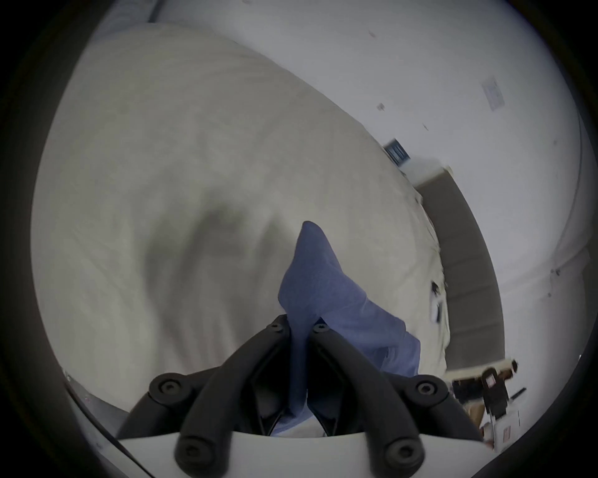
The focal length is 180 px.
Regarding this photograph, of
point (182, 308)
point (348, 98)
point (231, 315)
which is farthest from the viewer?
point (348, 98)

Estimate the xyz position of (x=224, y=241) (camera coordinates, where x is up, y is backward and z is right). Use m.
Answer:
(-0.002, -0.181, -0.082)

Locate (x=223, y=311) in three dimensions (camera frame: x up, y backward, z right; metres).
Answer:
(-0.071, -0.156, -0.075)

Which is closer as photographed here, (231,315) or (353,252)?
(231,315)

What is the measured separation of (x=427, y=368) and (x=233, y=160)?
0.776m

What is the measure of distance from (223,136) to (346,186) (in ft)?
0.931

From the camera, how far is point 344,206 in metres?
0.354

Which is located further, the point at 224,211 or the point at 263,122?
the point at 263,122

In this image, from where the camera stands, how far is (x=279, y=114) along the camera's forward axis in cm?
33.7

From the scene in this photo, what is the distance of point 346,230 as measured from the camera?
327 mm

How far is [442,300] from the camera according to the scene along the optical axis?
22.37 inches

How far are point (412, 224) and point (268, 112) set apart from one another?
2.120ft

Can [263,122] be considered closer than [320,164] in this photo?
Yes

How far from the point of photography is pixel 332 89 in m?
0.724

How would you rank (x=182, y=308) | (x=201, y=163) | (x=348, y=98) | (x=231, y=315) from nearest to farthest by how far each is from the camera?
(x=182, y=308)
(x=231, y=315)
(x=201, y=163)
(x=348, y=98)

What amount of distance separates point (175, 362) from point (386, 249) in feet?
1.496

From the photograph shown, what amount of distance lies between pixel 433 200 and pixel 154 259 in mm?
1238

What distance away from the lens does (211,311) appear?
0.487ft

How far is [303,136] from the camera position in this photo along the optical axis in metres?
0.360

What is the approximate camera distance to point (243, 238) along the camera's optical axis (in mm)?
197

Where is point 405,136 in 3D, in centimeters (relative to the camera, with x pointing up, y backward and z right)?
(64.5, -85.1, 65.9)

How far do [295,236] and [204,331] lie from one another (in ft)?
0.543

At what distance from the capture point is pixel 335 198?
1.117ft
